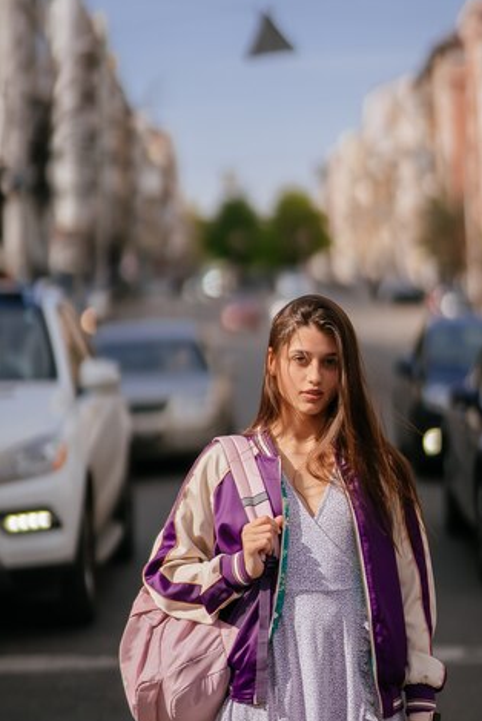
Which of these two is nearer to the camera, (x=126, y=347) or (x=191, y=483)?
(x=191, y=483)

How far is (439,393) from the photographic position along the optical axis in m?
16.9

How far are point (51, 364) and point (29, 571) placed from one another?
1.67 m

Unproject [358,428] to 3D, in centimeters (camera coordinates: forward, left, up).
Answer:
(358, -24, -14)

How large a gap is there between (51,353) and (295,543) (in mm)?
6904

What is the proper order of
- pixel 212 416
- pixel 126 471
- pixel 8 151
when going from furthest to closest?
pixel 8 151, pixel 212 416, pixel 126 471

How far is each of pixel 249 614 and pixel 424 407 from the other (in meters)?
13.6

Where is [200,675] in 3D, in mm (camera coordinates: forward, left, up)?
(3474, 79, -615)

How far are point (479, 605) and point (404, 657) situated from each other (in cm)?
645

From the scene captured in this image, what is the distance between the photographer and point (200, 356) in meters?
19.3

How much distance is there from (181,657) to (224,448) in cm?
42

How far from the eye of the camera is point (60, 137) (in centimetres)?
7748

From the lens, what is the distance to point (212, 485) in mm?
3558

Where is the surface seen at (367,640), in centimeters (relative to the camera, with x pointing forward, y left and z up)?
(350, -25, -55)

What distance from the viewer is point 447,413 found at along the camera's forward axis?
12810mm

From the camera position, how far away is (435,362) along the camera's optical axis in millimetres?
18120

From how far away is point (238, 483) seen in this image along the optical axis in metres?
3.49

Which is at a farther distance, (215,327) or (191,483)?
(215,327)

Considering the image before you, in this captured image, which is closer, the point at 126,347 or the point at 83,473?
the point at 83,473

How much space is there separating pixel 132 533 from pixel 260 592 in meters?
8.57

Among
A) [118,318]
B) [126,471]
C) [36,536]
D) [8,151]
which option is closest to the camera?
[36,536]

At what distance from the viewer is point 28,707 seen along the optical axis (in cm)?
743

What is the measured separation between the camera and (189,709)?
3.49 metres
